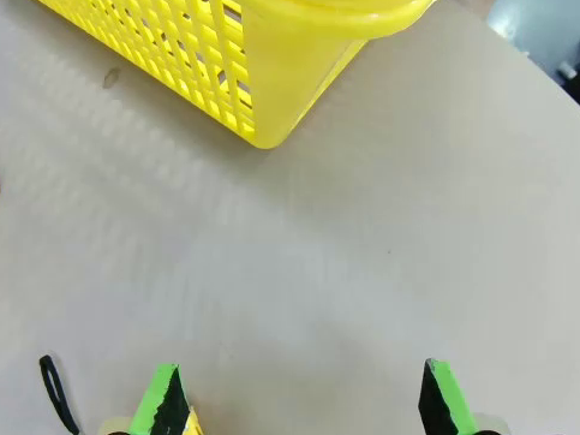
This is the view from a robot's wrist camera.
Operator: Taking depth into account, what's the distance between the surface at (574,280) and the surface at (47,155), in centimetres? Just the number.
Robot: 38.5
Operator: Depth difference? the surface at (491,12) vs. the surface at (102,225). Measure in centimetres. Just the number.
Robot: 132.1
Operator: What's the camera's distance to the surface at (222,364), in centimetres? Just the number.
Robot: 23.9
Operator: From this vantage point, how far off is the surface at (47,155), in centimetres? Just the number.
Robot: 25.4
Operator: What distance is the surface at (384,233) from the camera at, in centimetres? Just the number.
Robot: 26.9
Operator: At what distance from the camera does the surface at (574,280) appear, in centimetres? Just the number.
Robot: 27.9
